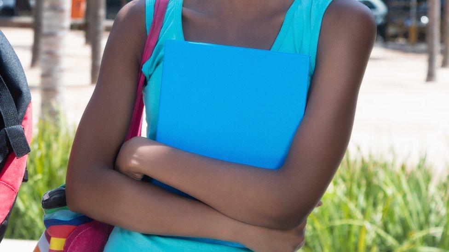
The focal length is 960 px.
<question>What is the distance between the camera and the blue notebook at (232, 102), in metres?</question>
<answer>1.44 m.</answer>
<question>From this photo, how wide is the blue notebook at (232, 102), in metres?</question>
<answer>0.22 m.</answer>
